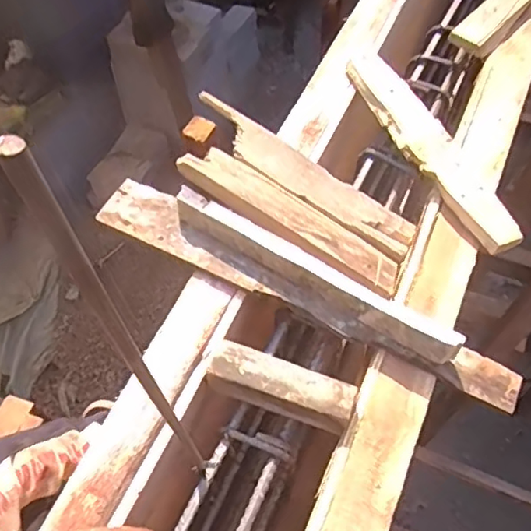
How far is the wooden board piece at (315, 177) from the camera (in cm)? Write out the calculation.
Edges: (199, 99), (413, 238)
True size ≈ 31.4 cm
Size in the image = sqrt((413 - 199)^2 + (238 - 99)^2) = 255 px
Focal length ≈ 560 px
Distance = focal length * true size / size in the image = 560 * 31.4 / 255 = 69.0 cm
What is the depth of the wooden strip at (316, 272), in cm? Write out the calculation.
Edges: (178, 205), (456, 355)
True size ≈ 34.1 cm
Size in the image = sqrt((456 - 178)^2 + (355 - 205)^2) = 316 px
Distance = focal length * true size / size in the image = 560 * 34.1 / 316 = 60.4 cm
